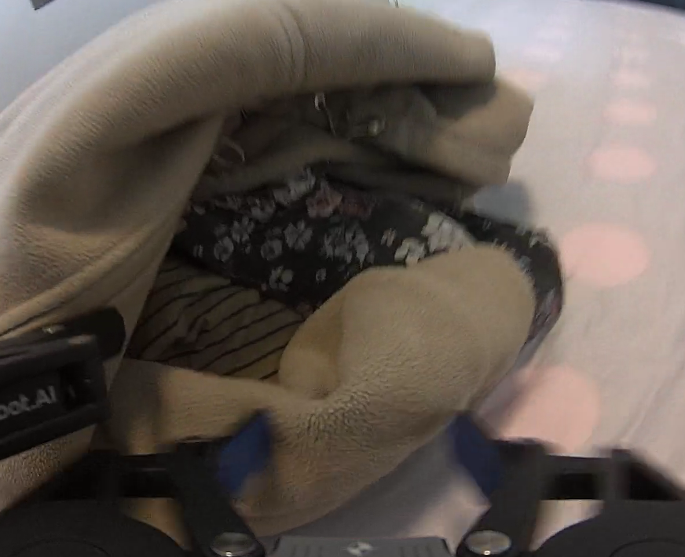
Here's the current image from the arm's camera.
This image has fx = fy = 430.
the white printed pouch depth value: no white printed pouch in this image
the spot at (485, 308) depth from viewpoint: 187mm
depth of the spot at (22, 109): 211mm
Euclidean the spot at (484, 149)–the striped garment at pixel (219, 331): 208mm
